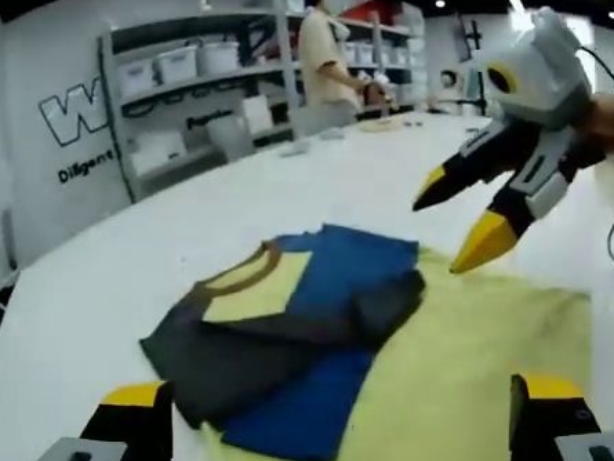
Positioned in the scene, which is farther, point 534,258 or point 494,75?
point 534,258

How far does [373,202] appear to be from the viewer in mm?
533

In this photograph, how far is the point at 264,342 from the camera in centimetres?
26.2

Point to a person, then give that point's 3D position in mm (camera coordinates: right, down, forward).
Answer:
[327,48], at (90, -1009, 1404)

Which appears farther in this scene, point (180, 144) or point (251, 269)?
point (180, 144)

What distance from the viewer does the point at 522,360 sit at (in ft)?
0.598

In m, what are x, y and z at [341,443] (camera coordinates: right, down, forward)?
(0.021, 0.148, 0.165)

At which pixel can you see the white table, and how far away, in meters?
[137, 262], 0.481 meters

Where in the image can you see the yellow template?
(454,442)

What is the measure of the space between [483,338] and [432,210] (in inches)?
11.21

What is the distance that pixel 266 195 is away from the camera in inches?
26.25

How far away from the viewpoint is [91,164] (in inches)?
76.22

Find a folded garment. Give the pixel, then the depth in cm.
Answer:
(290, 331), 27.1 cm

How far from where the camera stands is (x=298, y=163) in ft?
2.918

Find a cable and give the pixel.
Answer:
(609, 240)

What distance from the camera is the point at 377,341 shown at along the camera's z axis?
0.796 ft

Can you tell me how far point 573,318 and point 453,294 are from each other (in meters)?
0.143

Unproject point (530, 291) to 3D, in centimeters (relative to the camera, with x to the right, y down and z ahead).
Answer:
(24.3, 6.5, 24.8)

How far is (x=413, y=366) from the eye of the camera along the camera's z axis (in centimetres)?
21.2

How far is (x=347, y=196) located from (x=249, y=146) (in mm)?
1757

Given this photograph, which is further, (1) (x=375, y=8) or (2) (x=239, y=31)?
(1) (x=375, y=8)

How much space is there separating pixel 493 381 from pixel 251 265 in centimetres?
32.2
